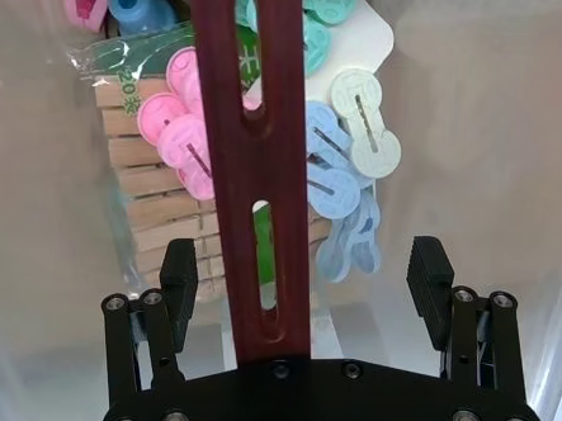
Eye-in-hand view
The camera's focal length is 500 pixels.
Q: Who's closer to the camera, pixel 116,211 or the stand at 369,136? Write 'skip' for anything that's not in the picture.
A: skip
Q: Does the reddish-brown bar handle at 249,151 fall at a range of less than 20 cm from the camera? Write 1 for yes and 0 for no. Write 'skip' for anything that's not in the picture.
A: 1
